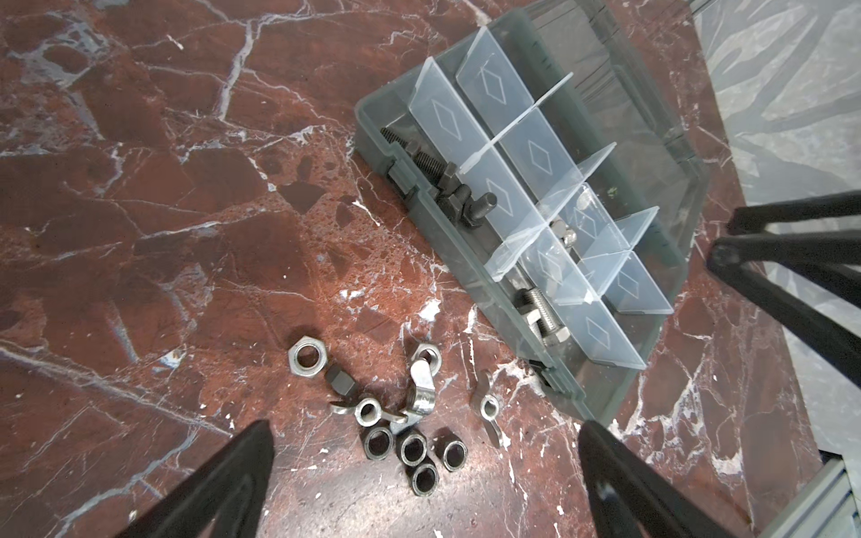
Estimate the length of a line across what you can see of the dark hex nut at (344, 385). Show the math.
Physical size ≈ 2.4 cm
Opposite edges: (328, 370), (355, 395)
Size in pixels = sqrt((355 - 328)^2 + (395 - 370)^2) = 37 px
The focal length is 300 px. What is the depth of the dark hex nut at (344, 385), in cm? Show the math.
Distance = focal length * physical size / size in pixels = 300 * 2.4 / 37 = 19.5 cm
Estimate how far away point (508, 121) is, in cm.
27.9
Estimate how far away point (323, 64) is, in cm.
24.9
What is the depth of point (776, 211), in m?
0.163
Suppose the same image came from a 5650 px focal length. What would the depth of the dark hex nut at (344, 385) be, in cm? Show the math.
Distance = focal length * physical size / size in pixels = 5650 * 2.4 / 37 = 366.5 cm
